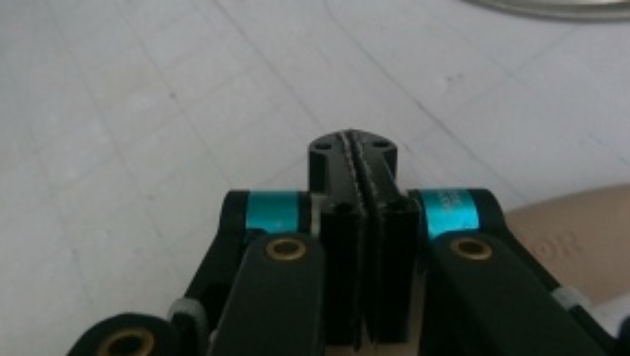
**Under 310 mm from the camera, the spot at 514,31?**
Yes

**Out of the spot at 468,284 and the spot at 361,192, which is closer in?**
spot at 468,284

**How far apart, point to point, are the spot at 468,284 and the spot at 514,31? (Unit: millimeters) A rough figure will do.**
100

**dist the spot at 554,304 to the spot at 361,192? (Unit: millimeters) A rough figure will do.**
36

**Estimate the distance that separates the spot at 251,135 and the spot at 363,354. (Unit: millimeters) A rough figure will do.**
68

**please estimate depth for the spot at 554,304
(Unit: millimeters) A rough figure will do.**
60

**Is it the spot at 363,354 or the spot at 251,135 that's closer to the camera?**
spot at 363,354

